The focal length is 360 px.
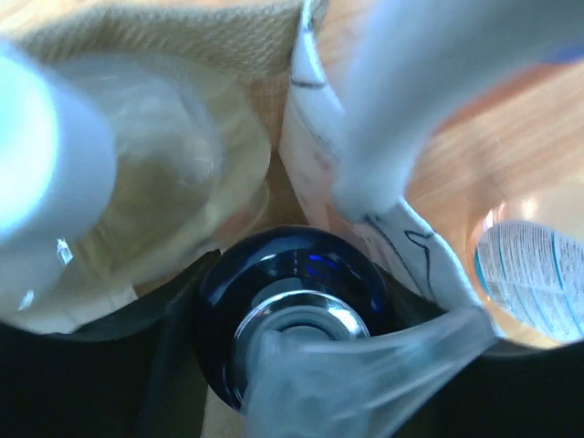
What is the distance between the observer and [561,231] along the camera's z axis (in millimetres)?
166

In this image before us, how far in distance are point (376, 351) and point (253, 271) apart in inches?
1.56

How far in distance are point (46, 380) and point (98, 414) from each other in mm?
16

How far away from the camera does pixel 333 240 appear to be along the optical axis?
0.10m

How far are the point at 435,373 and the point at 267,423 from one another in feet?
0.11

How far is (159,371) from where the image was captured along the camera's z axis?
0.07 meters

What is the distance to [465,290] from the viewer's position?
0.09m

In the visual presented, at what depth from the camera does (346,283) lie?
9.6 cm

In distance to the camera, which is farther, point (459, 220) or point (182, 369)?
point (459, 220)

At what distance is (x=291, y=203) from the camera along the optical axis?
23.1 centimetres

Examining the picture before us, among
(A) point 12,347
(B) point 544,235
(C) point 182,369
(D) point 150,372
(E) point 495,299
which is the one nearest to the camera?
(A) point 12,347

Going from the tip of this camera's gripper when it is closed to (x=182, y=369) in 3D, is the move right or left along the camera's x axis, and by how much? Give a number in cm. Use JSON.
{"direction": "left", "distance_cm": 2.8}

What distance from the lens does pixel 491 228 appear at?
0.22m

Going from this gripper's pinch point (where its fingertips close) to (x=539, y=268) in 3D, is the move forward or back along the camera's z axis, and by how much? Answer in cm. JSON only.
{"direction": "forward", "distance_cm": 3.1}

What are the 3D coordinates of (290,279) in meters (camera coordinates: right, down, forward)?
(-0.002, 0.015, 0.095)

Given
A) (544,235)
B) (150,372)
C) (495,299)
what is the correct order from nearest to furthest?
1. (150,372)
2. (544,235)
3. (495,299)

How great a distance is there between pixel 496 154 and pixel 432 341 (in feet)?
0.71

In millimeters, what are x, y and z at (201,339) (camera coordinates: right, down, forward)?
(-26, 32, 96)

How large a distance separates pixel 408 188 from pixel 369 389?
19.0 centimetres

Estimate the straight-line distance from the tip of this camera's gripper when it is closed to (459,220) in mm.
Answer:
145

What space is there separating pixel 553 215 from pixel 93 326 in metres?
0.20

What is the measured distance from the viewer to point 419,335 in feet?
0.25

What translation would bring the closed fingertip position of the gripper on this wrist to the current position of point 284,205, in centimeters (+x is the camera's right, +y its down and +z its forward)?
(-0.8, -2.9, 8.1)

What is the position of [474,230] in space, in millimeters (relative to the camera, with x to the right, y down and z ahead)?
(121, 6, 242)

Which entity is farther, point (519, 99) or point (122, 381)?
point (519, 99)

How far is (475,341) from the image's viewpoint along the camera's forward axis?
0.226 ft

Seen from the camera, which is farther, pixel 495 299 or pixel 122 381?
pixel 495 299
